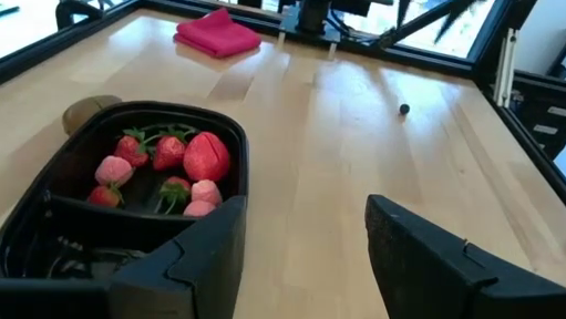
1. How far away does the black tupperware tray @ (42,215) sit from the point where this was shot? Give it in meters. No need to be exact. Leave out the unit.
0.26
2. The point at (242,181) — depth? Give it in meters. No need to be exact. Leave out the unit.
0.31
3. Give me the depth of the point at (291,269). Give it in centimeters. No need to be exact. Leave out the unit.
30
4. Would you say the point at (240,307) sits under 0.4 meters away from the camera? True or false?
True.
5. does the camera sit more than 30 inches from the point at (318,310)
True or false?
False.
